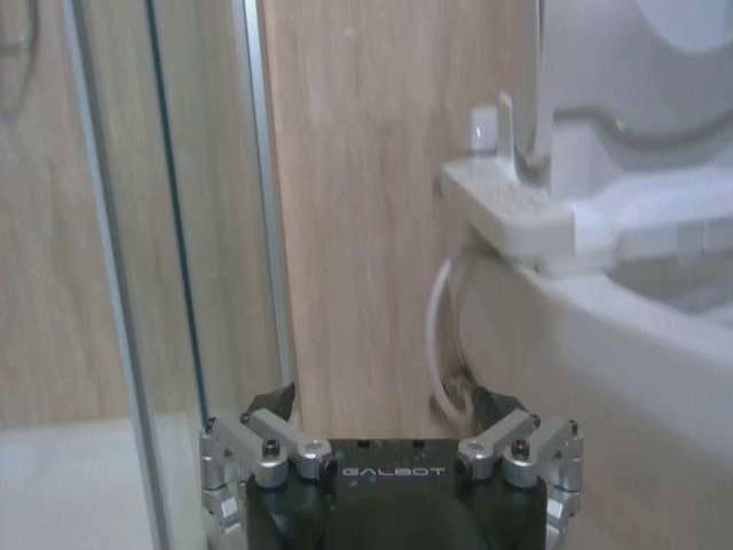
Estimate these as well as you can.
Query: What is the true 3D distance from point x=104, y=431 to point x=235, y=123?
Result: About 61.1 cm.
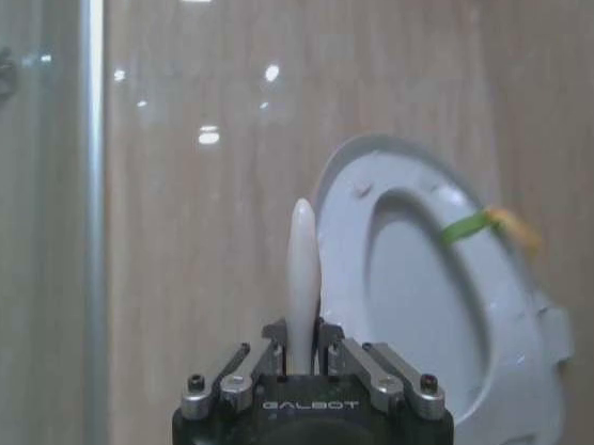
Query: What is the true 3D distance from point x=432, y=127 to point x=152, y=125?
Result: About 81.7 cm.
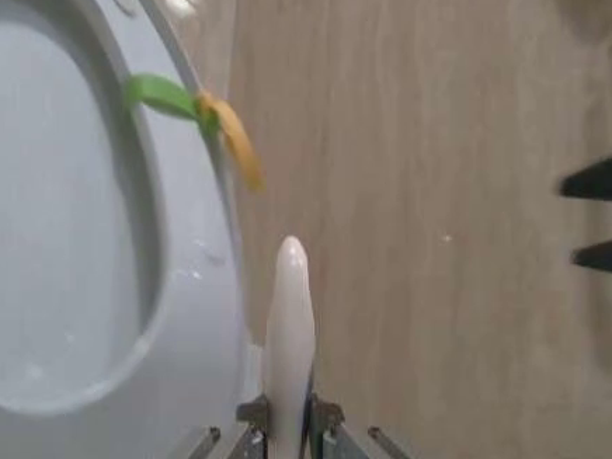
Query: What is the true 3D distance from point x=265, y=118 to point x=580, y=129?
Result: About 56.6 cm.
